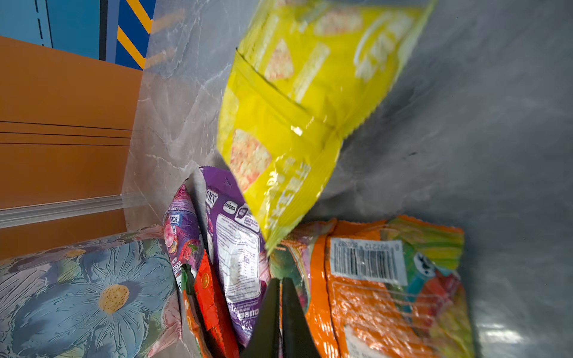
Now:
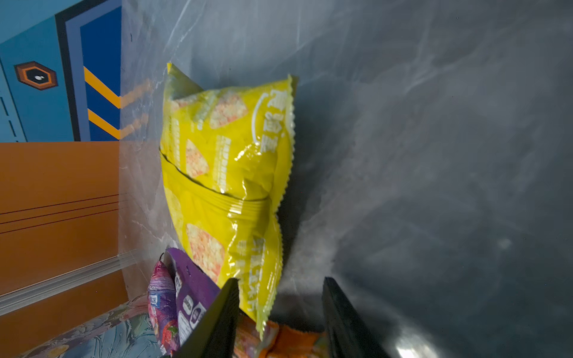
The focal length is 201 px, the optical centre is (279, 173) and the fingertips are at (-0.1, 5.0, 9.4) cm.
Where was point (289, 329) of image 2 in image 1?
[347, 222]
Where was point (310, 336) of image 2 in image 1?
[375, 222]
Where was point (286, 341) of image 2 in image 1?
[345, 229]
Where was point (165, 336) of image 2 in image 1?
[184, 252]
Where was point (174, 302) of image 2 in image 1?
[195, 223]
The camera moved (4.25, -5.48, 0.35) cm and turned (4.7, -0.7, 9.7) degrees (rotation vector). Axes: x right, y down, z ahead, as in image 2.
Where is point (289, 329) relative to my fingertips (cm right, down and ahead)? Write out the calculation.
In image 1: (347, 222)
Lens distortion: small
With the camera's turn undone = (347, 222) rotated by (-4.7, 0.7, -9.7) degrees = (360, 227)
Disparity in y = 227 - 329 = -102 px
Pixels from centre = 227 - 173 = 54 px
Depth = (focal length · move down - pixels from centre · move ahead) / disparity = (201 · (-5.48) - 54 · 0.35) / (-102) = (-1101.48 - 18.9) / (-102) = -1120.38 / (-102) = 11.0 cm
Right of the camera ≈ 0.6 cm
Down from the camera ≈ 8.0 cm
From the fingertips = (right, down, depth) - fingertips = (0.6, 8.0, 11.0) - (-0.1, 5.0, 9.4) = (0.7, 3.0, 1.6) cm
Is that point where the fingertips would close? no
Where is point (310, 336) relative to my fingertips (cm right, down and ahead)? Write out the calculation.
In image 1: (375, 222)
Lens distortion: small
With the camera's turn undone = (375, 222) rotated by (-4.7, 0.7, -9.7) degrees = (389, 222)
Disparity in y = 222 - 336 = -114 px
Pixels from centre = 222 - 173 = 49 px
Depth = (focal length · move down - pixels from centre · move ahead) / disparity = (201 · (-5.48) - 49 · 0.35) / (-114) = (-1101.48 - 17.15) / (-114) = -1118.63 / (-114) = 9.8 cm
Right of the camera ≈ 1.5 cm
Down from the camera ≈ 7.4 cm
From the fingertips = (right, down, depth) - fingertips = (1.5, 7.4, 9.8) - (-0.1, 5.0, 9.4) = (1.6, 2.4, 0.4) cm
Is that point where the fingertips would close? no
